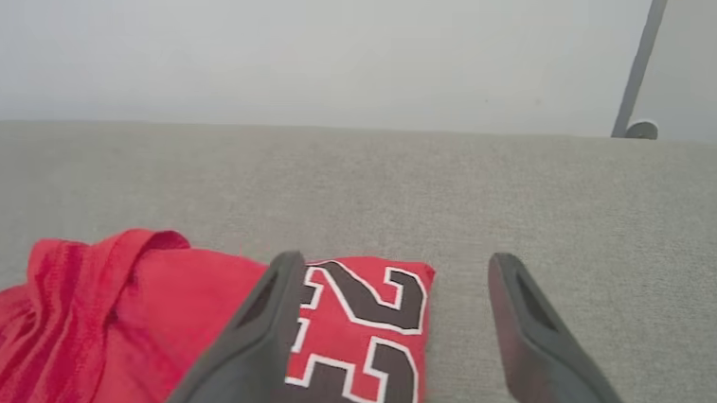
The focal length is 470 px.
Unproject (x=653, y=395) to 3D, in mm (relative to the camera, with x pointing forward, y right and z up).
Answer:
(234, 152, -101)

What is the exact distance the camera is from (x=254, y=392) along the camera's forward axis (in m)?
0.083

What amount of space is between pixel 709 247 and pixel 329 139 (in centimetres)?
31.4

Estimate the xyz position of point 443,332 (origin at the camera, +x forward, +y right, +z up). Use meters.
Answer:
(0.268, 0.049, -0.075)

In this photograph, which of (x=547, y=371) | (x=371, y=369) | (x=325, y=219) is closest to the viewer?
(x=547, y=371)

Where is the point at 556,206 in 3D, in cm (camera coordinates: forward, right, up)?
(34.4, 14.9, -0.4)

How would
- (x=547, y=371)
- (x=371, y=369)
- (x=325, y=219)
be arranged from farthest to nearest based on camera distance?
(x=325, y=219) → (x=371, y=369) → (x=547, y=371)

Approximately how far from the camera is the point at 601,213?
33.8 centimetres

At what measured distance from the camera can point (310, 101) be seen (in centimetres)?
63.7

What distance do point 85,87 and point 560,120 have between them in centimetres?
65.5

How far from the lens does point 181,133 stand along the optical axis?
46.9cm

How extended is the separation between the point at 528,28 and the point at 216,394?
0.557 meters

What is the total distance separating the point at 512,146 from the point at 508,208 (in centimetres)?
9.1

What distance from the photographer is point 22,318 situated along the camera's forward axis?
247 millimetres

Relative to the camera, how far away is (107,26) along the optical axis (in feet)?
2.013

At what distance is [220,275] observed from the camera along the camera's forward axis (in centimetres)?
24.2

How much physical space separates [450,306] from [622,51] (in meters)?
0.432

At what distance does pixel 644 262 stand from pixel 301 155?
0.279 metres

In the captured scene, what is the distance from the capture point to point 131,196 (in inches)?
15.22

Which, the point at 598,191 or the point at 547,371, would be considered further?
the point at 598,191

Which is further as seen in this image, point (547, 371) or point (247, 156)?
point (247, 156)

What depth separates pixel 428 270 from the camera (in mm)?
262

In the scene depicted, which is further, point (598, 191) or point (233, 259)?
point (598, 191)
